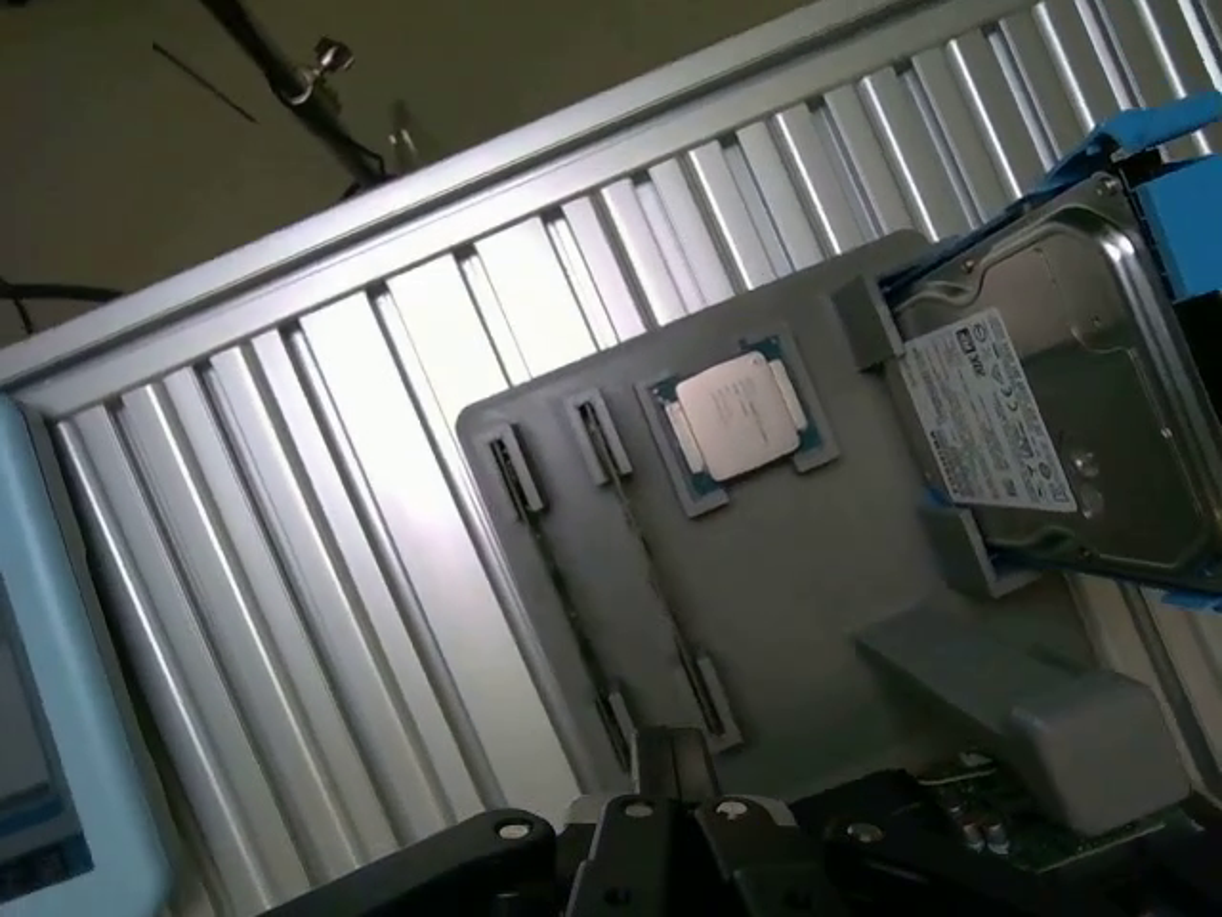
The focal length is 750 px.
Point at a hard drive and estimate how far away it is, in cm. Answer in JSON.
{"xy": [1070, 442], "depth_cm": 19.9}
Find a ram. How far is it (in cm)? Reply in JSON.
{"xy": [663, 591], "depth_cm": 30.2}
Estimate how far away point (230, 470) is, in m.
0.313
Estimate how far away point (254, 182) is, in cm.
119.0
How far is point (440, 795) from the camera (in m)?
0.313
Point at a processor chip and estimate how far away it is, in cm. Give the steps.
Location: (739, 415)
Edges: (679, 440), (785, 397)
Size in pixels = √((785 − 679)² + (440 − 397)²) = 114 px
True size ≈ 4.4 cm
Distance = focal length × true size / size in pixels = 750 × 4.4 / 114 = 28.9 cm
